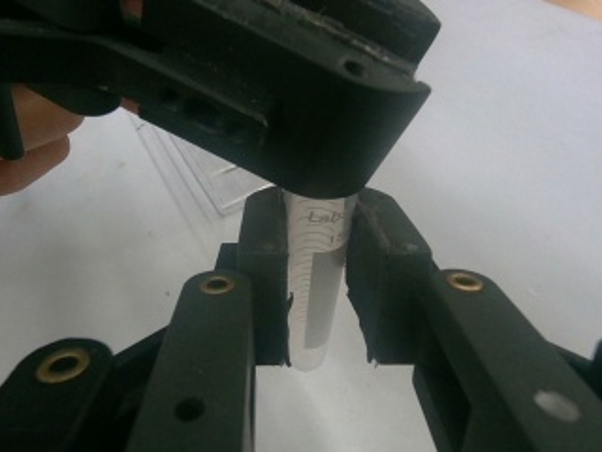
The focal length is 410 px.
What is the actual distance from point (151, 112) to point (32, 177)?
0.08m

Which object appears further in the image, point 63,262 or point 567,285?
point 63,262

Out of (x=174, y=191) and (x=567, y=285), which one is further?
(x=174, y=191)

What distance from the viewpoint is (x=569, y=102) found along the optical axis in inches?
11.14

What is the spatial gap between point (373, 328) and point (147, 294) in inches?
6.36

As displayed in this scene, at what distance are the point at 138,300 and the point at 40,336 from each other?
0.05 meters

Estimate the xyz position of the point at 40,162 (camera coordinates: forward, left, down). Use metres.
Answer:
(0.129, 0.084, -0.020)

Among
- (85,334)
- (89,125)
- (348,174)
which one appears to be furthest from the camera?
(89,125)

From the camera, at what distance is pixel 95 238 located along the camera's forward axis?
0.24 m

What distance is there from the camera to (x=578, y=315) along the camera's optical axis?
18.9cm

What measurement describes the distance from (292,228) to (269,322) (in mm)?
21

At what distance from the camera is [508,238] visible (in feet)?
0.72

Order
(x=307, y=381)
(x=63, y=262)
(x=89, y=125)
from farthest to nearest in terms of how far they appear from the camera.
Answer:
(x=89, y=125), (x=63, y=262), (x=307, y=381)

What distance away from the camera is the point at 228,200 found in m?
0.25

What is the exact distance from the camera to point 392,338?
83 millimetres

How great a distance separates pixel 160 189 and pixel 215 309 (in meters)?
0.21

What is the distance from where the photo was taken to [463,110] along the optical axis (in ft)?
0.94

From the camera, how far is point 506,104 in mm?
287

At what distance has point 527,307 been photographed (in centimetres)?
19.4

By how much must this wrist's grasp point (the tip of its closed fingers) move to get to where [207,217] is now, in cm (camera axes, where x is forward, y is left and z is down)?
(13.0, 6.1, -1.2)

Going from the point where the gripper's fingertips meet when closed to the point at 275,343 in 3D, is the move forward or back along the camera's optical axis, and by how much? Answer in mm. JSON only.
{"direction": "back", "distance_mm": 32}

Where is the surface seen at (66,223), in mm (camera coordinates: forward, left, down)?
(247, 145, -2)

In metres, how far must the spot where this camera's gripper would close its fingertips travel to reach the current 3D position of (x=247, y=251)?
0.04

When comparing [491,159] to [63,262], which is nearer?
[63,262]

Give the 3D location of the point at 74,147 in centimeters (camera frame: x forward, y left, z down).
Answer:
(29.2, 16.6, -5.7)

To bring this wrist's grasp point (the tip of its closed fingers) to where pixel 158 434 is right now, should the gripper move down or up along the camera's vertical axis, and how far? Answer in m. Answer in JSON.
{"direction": "down", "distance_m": 0.017}

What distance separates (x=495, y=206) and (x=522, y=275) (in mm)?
45
